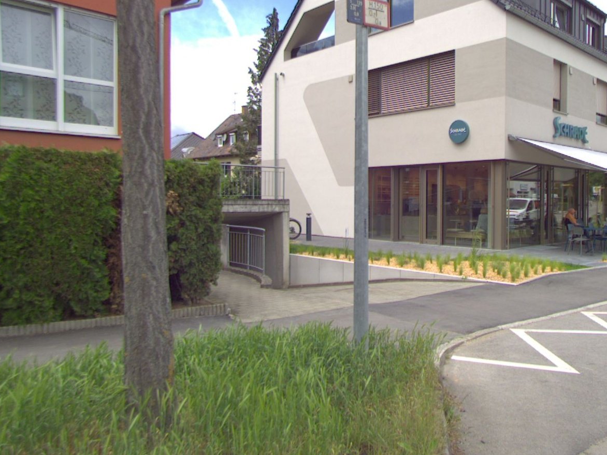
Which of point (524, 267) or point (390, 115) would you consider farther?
point (390, 115)

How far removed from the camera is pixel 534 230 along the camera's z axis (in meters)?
18.4

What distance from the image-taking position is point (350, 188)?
19760 mm

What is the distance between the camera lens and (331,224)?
816 inches

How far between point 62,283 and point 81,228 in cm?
60

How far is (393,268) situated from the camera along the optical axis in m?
12.2

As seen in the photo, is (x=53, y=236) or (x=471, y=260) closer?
(x=53, y=236)

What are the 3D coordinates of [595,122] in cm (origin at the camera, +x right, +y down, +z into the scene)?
(1126, -388, 1872)

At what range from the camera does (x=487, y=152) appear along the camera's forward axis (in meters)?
15.1

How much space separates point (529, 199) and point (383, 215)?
8396 millimetres

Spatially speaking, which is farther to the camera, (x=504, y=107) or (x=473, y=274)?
(x=504, y=107)

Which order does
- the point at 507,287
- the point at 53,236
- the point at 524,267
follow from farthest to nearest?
1. the point at 524,267
2. the point at 507,287
3. the point at 53,236

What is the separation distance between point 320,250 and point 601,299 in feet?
26.9

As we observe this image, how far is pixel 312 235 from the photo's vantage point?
2057 centimetres

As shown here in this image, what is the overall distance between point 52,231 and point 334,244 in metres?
12.3

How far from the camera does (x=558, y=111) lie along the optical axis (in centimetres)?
1666

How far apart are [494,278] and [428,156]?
7527 millimetres

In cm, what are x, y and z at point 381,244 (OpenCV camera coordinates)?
(260, 54, 1685)

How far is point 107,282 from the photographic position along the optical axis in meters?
6.33

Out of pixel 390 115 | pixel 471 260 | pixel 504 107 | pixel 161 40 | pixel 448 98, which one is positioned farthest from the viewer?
pixel 390 115

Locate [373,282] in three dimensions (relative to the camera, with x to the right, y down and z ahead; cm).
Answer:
(166, 125, 1205)

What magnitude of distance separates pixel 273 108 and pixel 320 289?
1375 cm

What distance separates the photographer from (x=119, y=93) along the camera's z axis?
1020 cm
